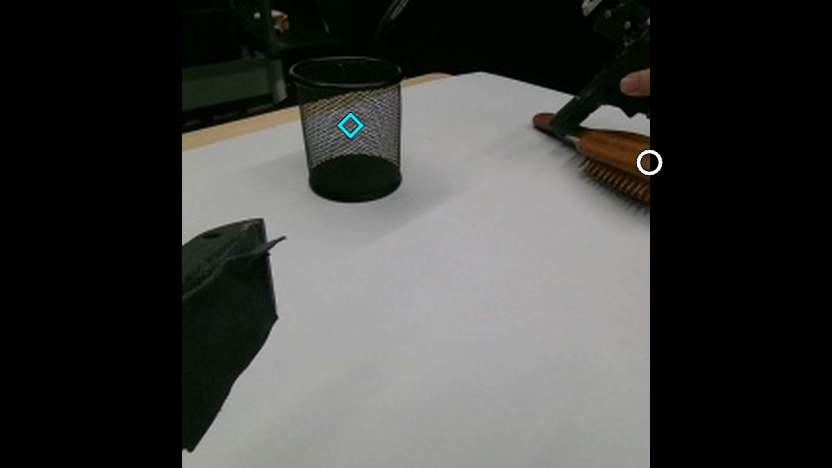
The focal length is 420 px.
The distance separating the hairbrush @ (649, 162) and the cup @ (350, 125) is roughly 10.0 in.
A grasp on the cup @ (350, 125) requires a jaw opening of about 3.0 in.
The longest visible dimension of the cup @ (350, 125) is 5.0 in.
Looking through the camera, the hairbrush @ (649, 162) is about 14.4 in away.
